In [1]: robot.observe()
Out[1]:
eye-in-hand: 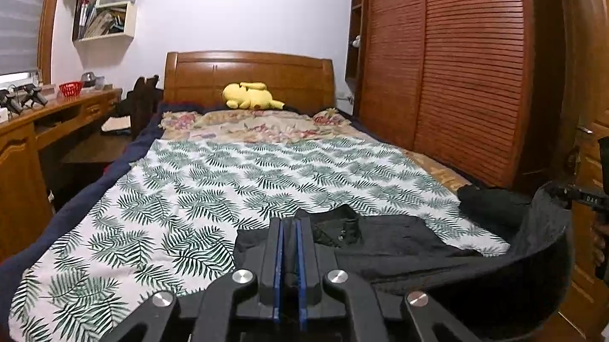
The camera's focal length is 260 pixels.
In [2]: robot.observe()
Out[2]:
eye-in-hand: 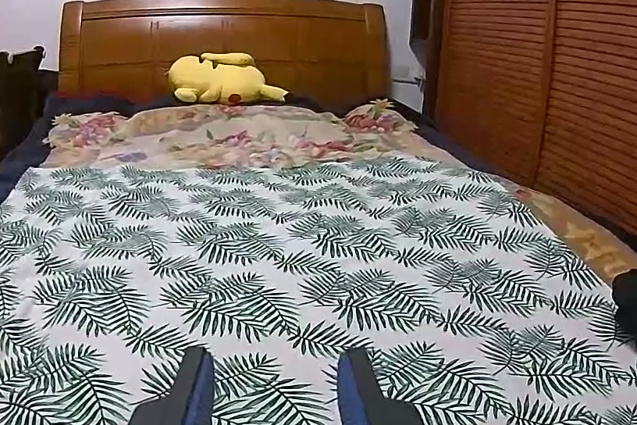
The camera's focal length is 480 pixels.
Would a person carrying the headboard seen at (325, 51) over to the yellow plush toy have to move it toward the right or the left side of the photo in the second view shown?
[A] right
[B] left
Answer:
[B]
